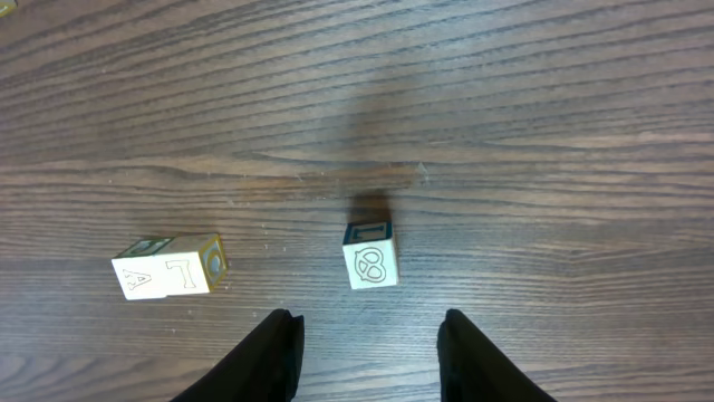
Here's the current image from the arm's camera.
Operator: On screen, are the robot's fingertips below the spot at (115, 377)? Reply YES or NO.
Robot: NO
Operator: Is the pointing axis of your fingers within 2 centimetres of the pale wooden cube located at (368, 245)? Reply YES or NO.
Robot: NO
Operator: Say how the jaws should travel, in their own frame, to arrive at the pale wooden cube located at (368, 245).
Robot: 0.7 centimetres to the right / 4.1 centimetres down / 10.5 centimetres forward
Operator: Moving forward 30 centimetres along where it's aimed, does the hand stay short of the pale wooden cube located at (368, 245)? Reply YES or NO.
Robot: NO
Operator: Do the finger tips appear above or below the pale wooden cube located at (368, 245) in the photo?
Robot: below
